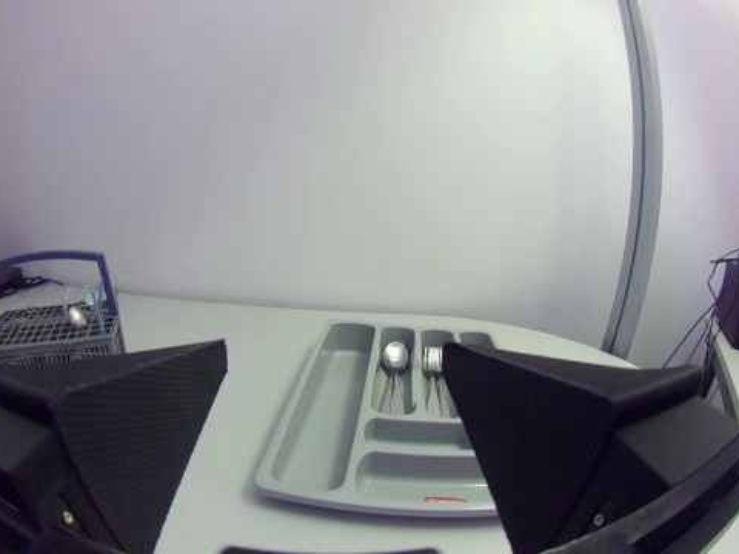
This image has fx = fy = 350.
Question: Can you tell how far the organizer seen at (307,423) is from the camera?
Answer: 40.6 cm

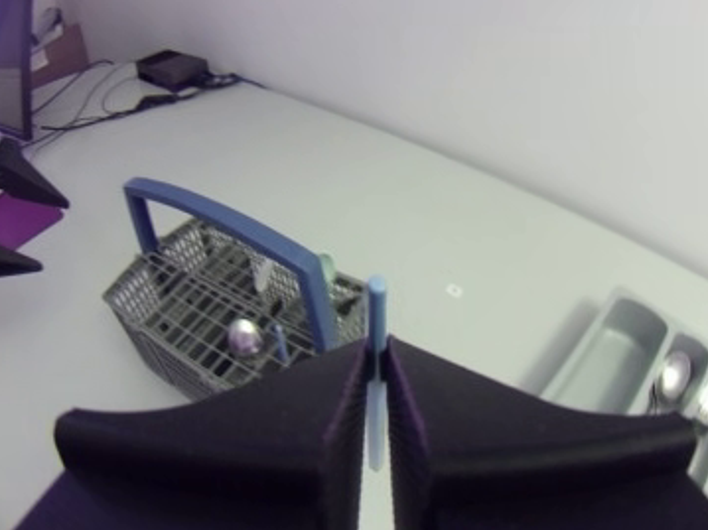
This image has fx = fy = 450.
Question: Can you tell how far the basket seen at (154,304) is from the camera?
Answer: 38.1 cm

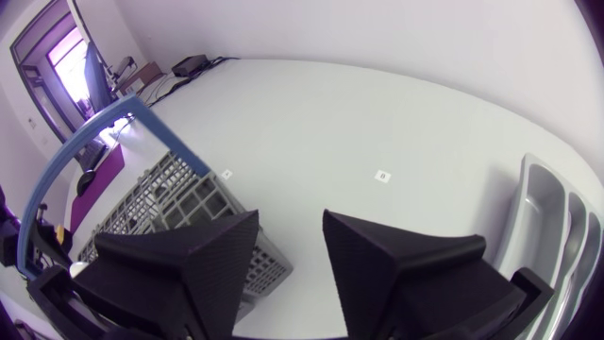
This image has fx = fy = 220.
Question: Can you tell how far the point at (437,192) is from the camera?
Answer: 21.3 cm

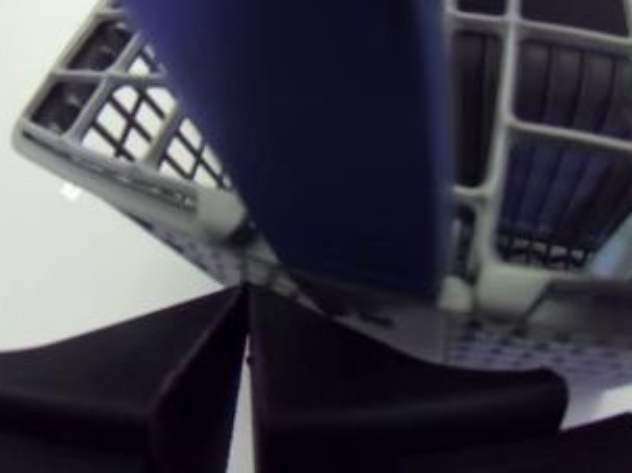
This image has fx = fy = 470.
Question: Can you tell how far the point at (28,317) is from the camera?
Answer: 21.1 cm

